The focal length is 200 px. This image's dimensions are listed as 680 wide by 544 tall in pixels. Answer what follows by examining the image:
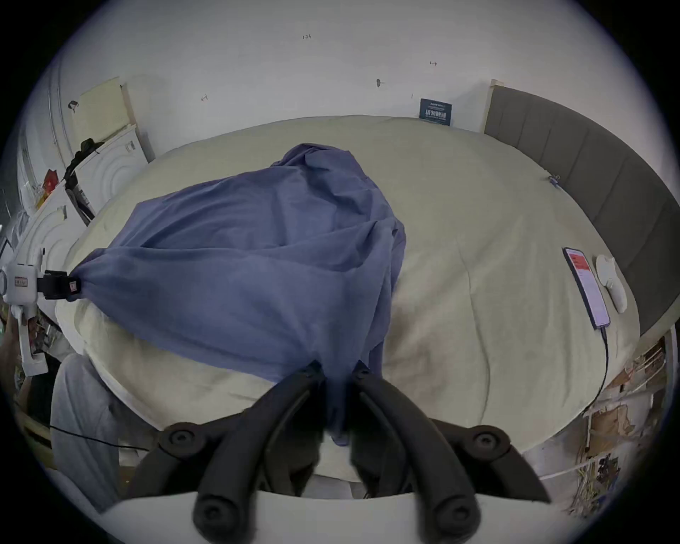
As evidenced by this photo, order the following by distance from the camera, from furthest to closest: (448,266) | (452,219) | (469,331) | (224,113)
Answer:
(224,113) > (452,219) > (448,266) > (469,331)

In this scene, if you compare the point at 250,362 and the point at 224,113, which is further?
the point at 224,113

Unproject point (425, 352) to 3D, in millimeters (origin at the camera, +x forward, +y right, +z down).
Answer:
(155, 74, 69)

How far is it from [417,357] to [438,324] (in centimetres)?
3.8

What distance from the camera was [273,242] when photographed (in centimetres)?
20.5

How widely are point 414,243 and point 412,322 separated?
99 millimetres

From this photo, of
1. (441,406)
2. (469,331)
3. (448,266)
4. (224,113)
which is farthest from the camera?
(224,113)

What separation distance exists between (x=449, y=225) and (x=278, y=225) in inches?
8.67

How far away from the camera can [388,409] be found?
59 mm

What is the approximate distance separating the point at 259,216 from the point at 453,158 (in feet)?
1.490

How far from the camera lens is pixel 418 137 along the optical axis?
499 mm

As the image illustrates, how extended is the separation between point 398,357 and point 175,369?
22.4 centimetres

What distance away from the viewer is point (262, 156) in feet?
1.389

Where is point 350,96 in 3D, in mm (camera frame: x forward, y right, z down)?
(748, 51, -877)

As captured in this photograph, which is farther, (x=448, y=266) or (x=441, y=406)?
(x=448, y=266)

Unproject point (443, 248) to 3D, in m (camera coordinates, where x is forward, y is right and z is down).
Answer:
(0.219, 0.123, -0.028)

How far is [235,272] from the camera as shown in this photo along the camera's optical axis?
17.7 cm

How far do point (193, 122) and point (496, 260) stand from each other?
1.550 metres

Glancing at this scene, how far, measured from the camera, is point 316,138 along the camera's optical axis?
0.492 metres

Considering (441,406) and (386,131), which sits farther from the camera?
(386,131)

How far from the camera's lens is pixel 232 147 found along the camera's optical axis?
0.548m

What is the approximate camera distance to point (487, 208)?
265 mm

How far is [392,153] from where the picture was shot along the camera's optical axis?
0.395 meters
